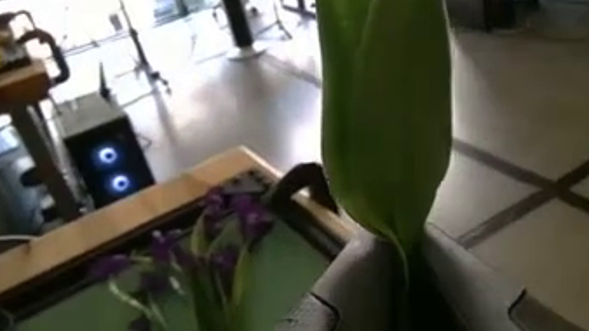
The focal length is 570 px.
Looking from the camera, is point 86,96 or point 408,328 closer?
point 408,328

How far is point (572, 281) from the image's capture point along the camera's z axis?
151.7 cm

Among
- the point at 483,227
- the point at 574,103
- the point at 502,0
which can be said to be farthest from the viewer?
the point at 502,0

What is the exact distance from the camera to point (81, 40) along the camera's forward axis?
4267 mm

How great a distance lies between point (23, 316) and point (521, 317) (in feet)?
1.855

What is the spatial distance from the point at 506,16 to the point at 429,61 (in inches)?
140.29

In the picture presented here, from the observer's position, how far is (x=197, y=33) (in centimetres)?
440.6

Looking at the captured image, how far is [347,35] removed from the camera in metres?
0.094

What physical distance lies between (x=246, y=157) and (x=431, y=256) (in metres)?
0.651

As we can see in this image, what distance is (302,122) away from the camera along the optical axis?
9.335ft

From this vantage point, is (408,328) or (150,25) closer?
(408,328)

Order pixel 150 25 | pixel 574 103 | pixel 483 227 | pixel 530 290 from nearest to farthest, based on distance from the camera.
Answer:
pixel 530 290 < pixel 483 227 < pixel 574 103 < pixel 150 25

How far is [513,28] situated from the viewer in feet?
10.634

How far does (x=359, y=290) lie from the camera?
75 millimetres

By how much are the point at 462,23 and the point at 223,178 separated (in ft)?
10.347

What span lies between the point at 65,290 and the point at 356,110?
54.0 centimetres

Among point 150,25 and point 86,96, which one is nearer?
point 86,96

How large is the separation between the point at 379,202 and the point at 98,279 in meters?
0.520

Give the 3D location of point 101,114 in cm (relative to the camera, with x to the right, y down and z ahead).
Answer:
(-69.8, -19.0, 216.1)

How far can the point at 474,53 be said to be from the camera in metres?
3.074

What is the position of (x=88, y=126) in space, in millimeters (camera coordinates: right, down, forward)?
(-719, -139, 2079)

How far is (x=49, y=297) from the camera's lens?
565 mm

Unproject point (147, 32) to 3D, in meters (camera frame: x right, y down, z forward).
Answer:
(-1.084, -0.997, 4.348)
